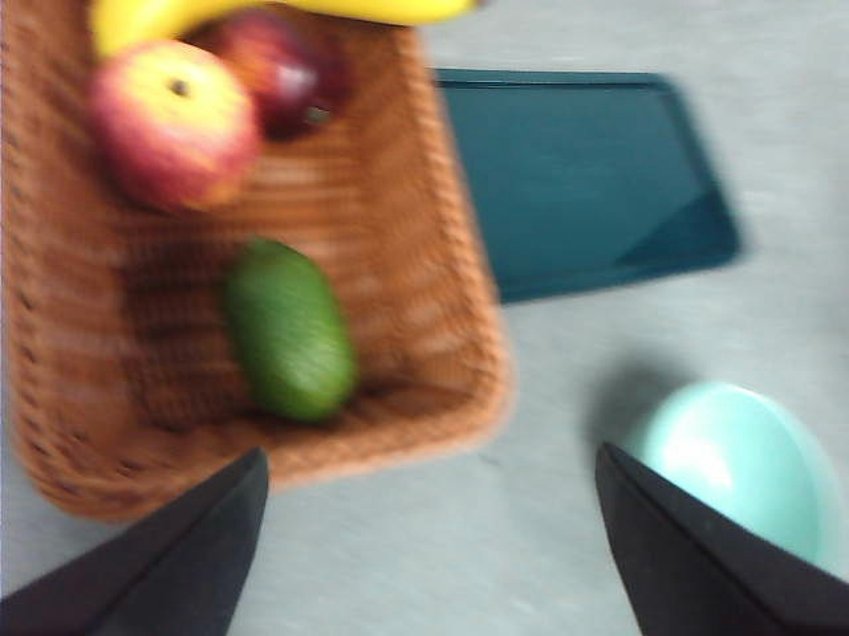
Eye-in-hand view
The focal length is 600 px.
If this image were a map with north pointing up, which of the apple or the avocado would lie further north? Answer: the apple
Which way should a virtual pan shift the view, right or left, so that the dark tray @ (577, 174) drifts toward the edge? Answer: left
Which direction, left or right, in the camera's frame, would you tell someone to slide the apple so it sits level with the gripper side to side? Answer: right
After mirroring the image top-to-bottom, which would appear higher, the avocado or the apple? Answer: the avocado
